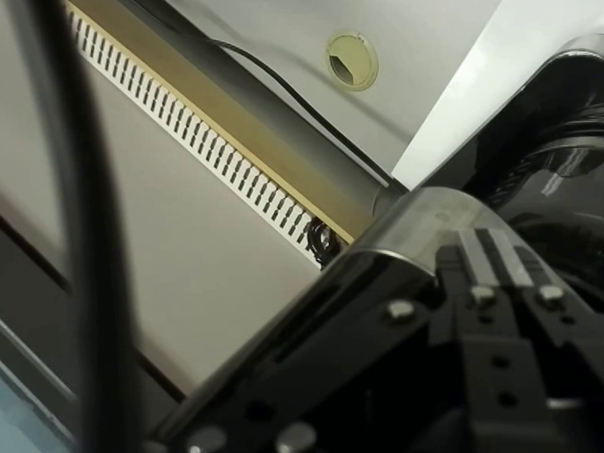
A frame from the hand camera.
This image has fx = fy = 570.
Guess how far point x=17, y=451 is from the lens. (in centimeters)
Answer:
Roughly 55.9 centimeters.
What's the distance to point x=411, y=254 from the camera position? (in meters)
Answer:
Roughly 0.173 meters.
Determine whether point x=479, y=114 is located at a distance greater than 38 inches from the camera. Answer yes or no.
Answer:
No.
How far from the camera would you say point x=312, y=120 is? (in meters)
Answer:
Roughly 0.731 meters.
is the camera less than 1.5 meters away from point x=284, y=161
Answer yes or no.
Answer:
Yes.
